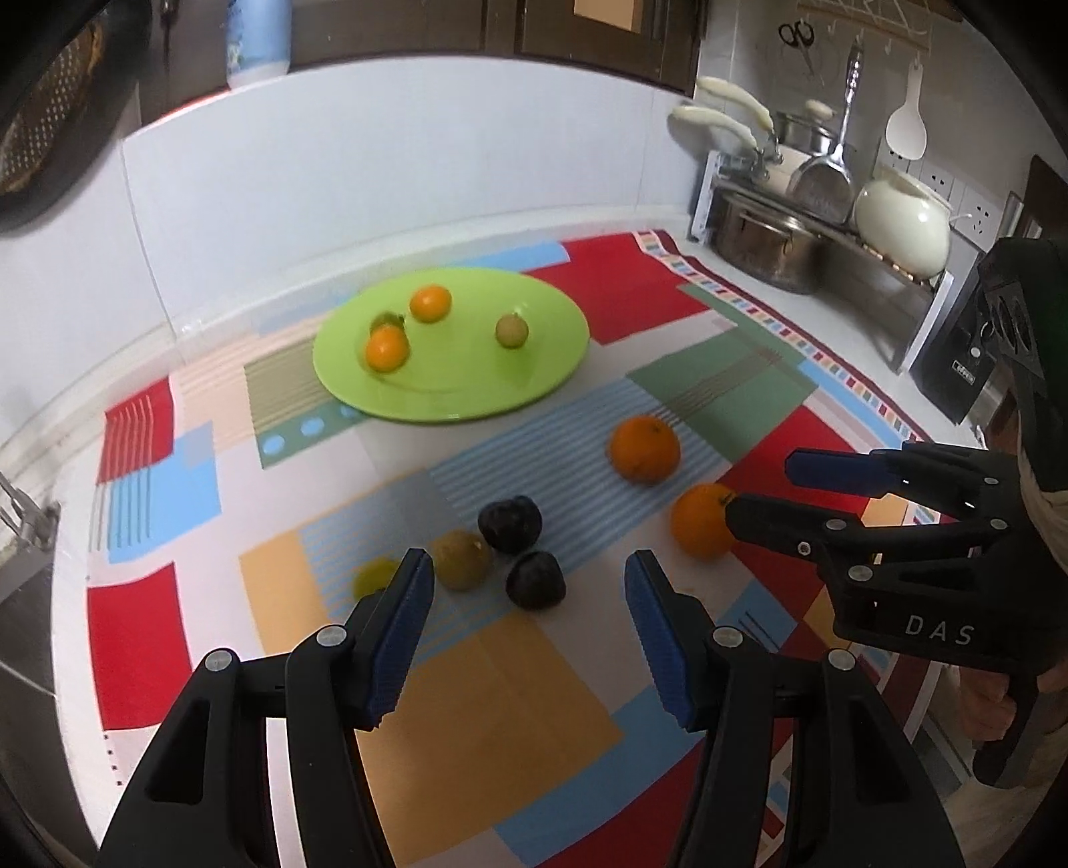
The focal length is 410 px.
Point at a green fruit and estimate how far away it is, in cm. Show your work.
Position in the image: (461, 555)
Edge pixels: (454, 530), (470, 589)
Size in pixels = √((470 - 454)² + (589 - 530)²) = 61 px
Actual size ≈ 2.8 cm
Distance = focal length × actual size / size in pixels = 410 × 2.8 / 61 = 18.8 cm
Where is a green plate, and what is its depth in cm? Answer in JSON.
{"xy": [458, 374], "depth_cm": 28.8}
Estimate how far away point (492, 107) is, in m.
0.297
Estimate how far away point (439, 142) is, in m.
0.300
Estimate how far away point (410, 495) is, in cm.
22.3
